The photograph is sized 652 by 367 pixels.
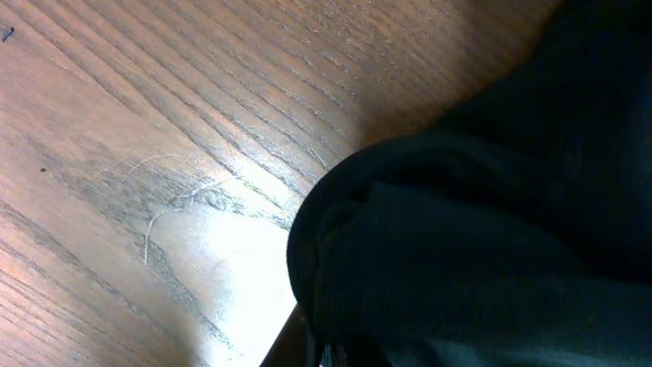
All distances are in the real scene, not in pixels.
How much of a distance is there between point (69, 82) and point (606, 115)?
0.676 ft

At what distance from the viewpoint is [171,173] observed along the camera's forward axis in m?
0.147

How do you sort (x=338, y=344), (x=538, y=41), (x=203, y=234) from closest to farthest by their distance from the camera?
1. (x=338, y=344)
2. (x=538, y=41)
3. (x=203, y=234)

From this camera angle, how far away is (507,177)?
13.5cm

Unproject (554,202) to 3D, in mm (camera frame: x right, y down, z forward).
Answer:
(88, 7, 135)

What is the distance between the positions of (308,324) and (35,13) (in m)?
0.158

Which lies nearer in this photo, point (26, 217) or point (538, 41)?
point (538, 41)

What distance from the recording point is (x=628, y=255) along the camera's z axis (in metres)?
0.133

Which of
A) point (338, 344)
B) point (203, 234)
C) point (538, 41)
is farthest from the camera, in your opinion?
point (203, 234)

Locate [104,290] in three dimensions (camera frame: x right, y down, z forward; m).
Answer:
(-0.100, 0.049, 0.159)

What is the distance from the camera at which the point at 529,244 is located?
0.423ft

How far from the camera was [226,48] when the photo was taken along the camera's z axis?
0.135 m

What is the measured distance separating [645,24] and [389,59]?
0.288ft

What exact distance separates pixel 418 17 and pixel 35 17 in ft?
0.480

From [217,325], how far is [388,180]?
0.329 feet

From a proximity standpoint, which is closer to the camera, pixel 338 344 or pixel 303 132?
pixel 338 344

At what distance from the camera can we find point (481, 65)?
0.427ft

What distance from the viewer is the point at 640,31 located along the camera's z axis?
0.123 metres

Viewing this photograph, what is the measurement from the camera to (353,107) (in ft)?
0.447

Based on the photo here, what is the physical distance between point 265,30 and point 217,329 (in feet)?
0.420

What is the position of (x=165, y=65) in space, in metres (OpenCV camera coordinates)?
(-0.062, -0.046, 0.138)

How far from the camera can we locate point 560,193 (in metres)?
0.135

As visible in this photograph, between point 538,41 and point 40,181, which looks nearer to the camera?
point 538,41
